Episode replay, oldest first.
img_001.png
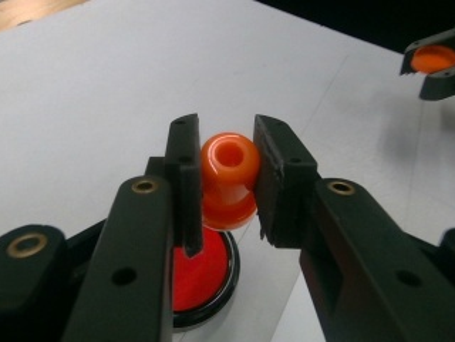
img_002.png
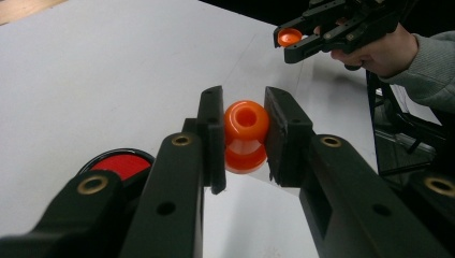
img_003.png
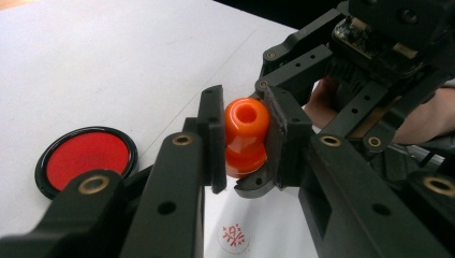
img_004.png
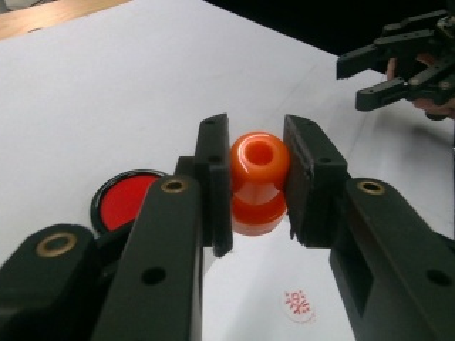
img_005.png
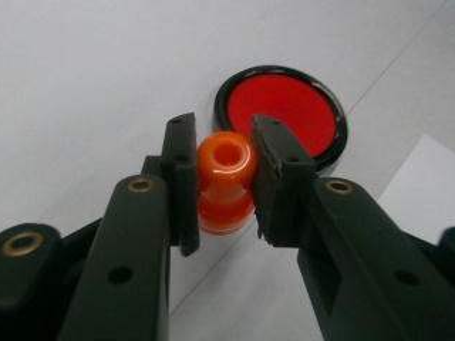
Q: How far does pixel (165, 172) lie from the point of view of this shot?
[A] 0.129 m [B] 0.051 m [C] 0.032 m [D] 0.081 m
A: D
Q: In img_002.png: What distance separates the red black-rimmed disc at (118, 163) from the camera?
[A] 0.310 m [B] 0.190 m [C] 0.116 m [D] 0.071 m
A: B
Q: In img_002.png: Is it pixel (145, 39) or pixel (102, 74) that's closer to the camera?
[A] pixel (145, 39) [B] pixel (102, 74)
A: B
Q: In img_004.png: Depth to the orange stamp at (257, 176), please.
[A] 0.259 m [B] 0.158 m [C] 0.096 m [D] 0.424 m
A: C
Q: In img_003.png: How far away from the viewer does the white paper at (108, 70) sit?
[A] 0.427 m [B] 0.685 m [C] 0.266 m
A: C
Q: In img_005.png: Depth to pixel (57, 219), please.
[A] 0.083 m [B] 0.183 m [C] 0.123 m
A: C
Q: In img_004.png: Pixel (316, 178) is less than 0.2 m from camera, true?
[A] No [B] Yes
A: B
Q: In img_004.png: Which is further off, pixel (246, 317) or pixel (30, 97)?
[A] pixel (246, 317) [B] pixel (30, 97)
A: B
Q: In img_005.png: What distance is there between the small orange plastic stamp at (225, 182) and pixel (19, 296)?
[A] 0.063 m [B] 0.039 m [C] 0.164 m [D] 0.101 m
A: A
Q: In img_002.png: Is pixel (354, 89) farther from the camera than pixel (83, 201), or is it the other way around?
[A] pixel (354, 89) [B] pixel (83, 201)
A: A
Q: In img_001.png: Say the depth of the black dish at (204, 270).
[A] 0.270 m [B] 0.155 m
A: B
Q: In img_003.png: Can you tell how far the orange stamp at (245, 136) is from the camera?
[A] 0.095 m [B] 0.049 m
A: A
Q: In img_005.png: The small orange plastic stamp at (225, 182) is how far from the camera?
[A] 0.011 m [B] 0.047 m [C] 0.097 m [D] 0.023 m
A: C
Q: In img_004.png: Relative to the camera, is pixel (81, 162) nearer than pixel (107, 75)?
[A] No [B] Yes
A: B
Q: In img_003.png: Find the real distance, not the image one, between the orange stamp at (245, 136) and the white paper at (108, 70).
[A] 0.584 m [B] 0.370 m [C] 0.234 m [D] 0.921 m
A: C
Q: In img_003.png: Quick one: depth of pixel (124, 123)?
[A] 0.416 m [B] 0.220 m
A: B
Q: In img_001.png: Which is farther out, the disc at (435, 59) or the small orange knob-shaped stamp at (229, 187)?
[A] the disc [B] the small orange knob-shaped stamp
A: A
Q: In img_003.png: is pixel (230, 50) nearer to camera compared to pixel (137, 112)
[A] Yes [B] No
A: B
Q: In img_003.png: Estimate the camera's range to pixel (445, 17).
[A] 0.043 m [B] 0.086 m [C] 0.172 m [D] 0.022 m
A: B
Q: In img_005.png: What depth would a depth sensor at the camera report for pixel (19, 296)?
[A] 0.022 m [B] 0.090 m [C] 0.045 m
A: C
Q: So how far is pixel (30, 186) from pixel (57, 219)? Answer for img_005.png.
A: 0.021 m
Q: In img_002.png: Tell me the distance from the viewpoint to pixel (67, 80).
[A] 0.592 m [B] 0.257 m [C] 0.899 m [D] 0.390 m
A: B
